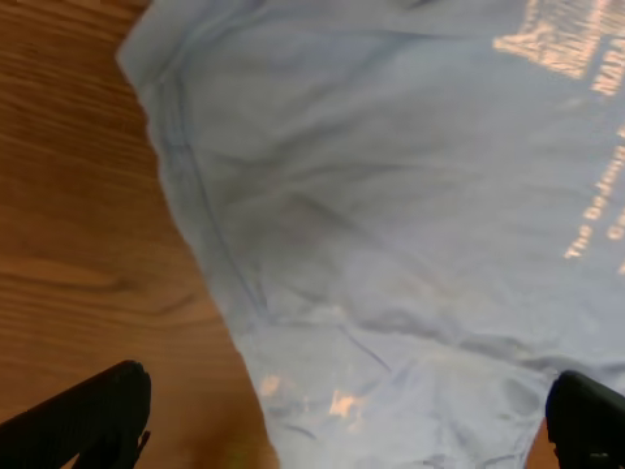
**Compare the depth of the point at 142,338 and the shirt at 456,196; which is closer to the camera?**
the shirt at 456,196

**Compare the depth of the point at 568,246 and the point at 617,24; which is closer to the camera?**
the point at 617,24

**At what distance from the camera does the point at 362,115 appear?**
21.0cm

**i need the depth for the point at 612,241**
23.4cm

